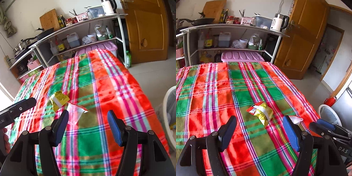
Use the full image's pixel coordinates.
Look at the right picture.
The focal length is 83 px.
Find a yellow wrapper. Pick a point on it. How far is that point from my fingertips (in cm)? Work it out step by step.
Where the fingertips would meet: pixel (260, 116), depth ~ 13.1 cm
Yellow wrapper: pixel (261, 113), depth ~ 18.2 cm
Forward = object depth - fingertip depth = 18.2 - 13.1 = 5.1 cm
Right of the fingertips ~ 0.3 cm
Down from the fingertips ~ 0.6 cm
Straight-line distance = sqrt(forward**2 + right**2 + down**2) = sqrt(5.1**2 + 0.3**2 + 0.6**2) = 5.1 cm
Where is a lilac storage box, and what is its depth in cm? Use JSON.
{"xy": [242, 56], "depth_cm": 95.1}
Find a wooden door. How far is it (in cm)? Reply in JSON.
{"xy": [303, 44], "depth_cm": 102.2}
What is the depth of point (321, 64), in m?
2.81
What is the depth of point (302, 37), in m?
0.92
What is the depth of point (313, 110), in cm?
26.8
